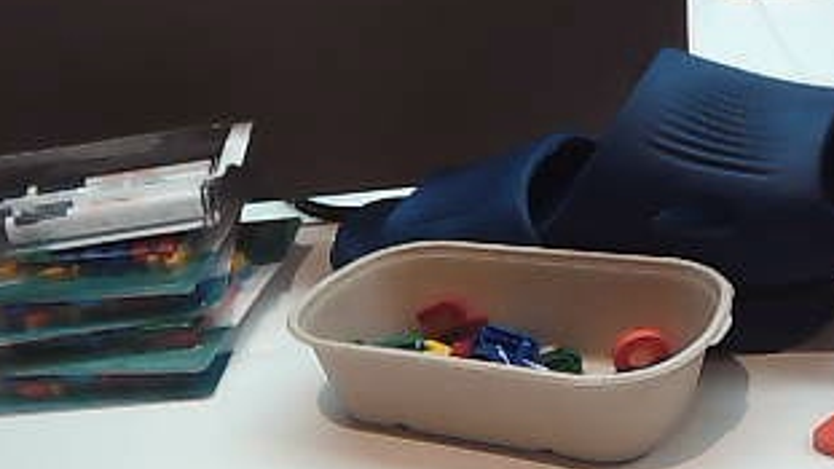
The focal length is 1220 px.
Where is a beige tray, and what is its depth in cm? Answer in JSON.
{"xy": [572, 298], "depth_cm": 56.4}
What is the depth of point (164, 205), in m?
0.637
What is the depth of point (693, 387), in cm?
48.4
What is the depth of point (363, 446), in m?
0.530
